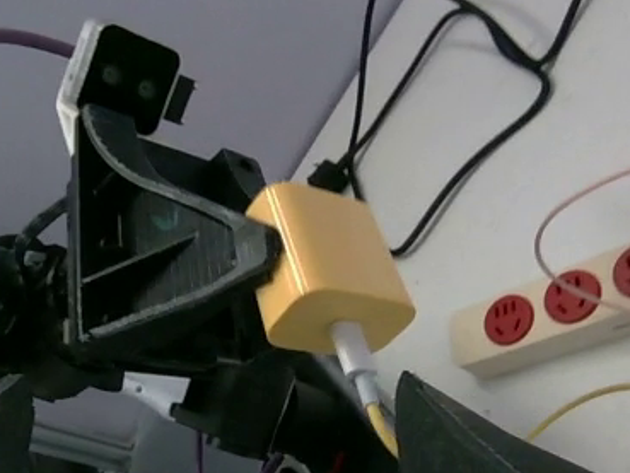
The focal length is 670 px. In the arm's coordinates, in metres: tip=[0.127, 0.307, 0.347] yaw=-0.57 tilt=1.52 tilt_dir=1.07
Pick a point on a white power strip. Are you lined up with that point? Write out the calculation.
White power strip: at (596, 294)
Where the gripper would land if lowered straight down: below the picture
Gap right in the picture ≈ -0.018 m
Gap up in the picture ≈ 0.178 m
Picture right, in the arm's axes = (cos(yaw), sin(yaw)) = (cos(-0.57), sin(-0.57)) = (0.842, -0.540)
Picture up, in the arm's axes = (-sin(yaw), cos(yaw)) = (0.540, 0.842)
Move = gap right * picture right + gap up * picture up = -0.018 * (0.842, -0.540) + 0.178 * (0.540, 0.842) = (0.081, 0.160) m
Target = tip + move = (0.127, 0.307) + (0.081, 0.160) = (0.208, 0.467) m
Length of the move = sqrt(0.081^2 + 0.160^2) = 0.179 m
Lined up (within 0.02 m)? 0.179 >= 0.02, so no
